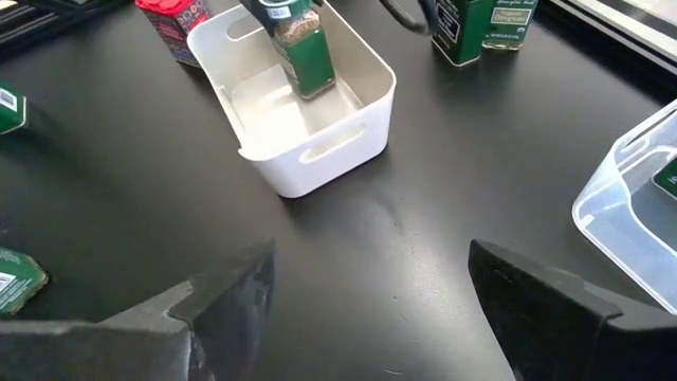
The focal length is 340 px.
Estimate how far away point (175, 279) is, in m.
0.309
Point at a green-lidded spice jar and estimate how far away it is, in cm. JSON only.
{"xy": [463, 15], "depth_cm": 32.4}
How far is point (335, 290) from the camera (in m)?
0.282
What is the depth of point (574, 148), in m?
0.308
